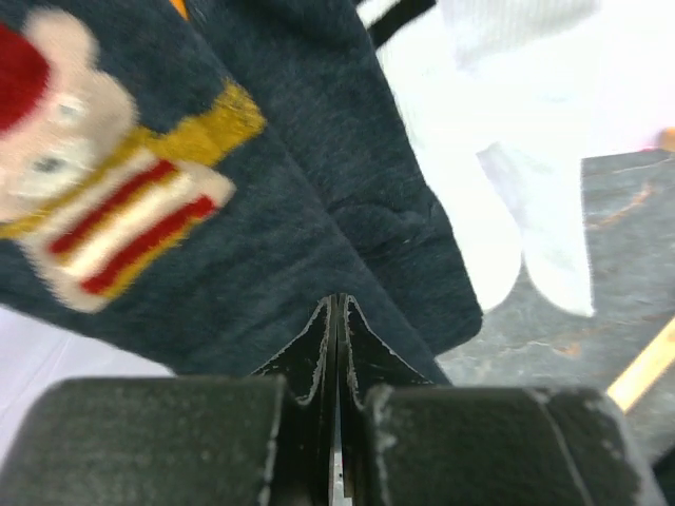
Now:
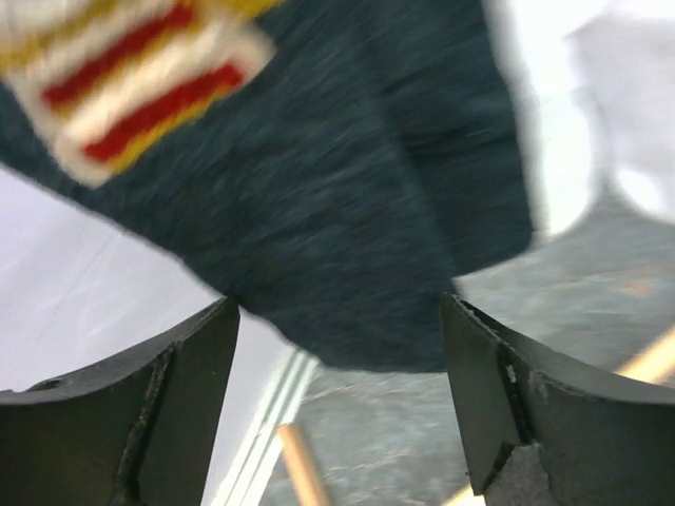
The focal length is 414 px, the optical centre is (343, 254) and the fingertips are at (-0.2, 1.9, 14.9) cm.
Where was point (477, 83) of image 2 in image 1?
[402, 201]
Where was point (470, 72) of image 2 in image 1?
[395, 192]
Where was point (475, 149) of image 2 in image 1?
[408, 251]
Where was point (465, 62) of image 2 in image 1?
[390, 185]
